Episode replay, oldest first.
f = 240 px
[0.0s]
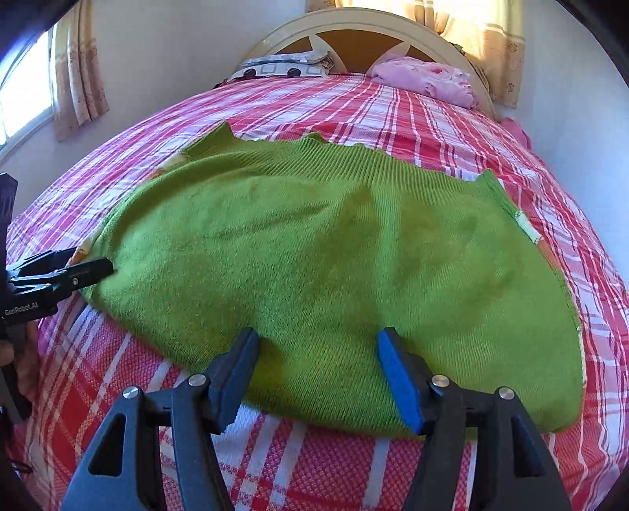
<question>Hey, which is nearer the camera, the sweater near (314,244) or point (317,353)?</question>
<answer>Point (317,353).</answer>
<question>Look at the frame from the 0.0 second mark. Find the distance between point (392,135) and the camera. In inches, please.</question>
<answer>12.6 inches.</answer>
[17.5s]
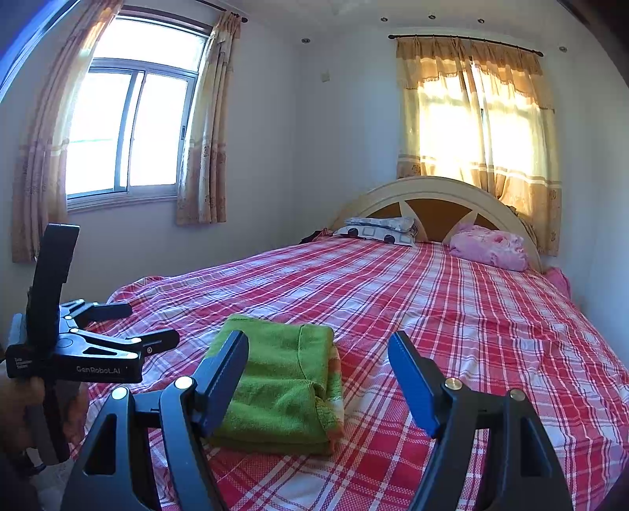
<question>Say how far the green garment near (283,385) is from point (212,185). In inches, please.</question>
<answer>63.4 inches.</answer>
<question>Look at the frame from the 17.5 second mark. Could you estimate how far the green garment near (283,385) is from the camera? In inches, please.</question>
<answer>9.6 inches.</answer>
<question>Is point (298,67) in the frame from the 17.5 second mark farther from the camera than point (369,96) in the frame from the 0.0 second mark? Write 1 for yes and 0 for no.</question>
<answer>1</answer>
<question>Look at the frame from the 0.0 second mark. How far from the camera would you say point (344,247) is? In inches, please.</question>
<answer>5.4 inches.</answer>
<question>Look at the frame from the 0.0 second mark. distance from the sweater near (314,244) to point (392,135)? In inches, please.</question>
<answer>11.5 inches.</answer>
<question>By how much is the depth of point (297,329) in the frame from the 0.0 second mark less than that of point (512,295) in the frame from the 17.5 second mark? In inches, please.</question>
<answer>23.2 inches.</answer>
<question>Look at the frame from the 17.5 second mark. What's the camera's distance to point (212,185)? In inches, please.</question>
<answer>59.2 inches.</answer>
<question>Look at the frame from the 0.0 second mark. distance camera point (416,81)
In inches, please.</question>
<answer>32.3 inches.</answer>
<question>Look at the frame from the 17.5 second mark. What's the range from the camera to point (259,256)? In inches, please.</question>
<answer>44.0 inches.</answer>
